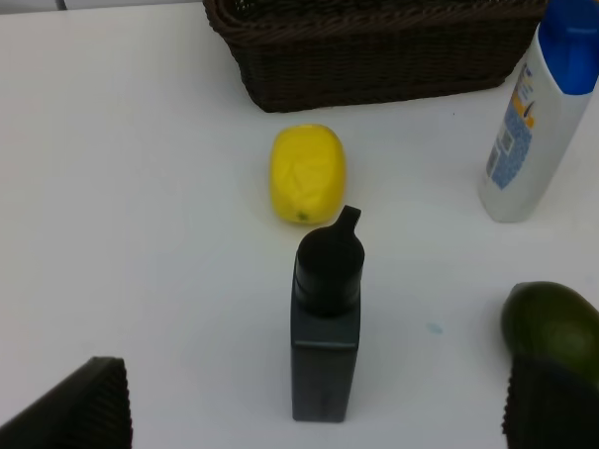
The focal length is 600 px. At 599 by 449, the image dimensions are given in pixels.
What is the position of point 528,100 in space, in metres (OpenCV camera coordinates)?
(0.148, -0.081, 0.393)

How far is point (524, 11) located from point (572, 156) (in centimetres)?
13.0

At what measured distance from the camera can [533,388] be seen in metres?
0.109

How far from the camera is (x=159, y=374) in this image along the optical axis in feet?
1.292

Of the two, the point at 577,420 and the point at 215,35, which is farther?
the point at 215,35

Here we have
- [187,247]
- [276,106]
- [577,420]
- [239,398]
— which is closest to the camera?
[577,420]

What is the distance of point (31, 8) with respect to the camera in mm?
653

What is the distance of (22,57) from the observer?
0.585 m

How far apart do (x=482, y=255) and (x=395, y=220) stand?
0.071 m

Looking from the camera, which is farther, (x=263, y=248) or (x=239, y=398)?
(x=263, y=248)

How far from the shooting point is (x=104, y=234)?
461mm

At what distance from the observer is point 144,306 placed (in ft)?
1.390

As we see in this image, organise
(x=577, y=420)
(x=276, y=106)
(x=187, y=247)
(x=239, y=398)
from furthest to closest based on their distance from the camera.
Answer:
1. (x=276, y=106)
2. (x=187, y=247)
3. (x=239, y=398)
4. (x=577, y=420)

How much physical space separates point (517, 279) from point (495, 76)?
203mm

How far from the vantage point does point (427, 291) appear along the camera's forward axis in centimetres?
43.4

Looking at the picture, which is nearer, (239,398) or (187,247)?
(239,398)

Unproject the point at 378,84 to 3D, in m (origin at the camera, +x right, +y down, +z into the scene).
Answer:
(0.070, -0.123, 0.529)

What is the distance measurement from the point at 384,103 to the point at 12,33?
378mm

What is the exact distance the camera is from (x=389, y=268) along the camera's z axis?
1.461 ft

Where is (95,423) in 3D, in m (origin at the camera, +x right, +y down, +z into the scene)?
(-0.035, 0.035, 0.105)

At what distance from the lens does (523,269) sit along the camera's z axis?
0.447m

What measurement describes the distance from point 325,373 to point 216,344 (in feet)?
0.384

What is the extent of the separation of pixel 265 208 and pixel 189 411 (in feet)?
0.556
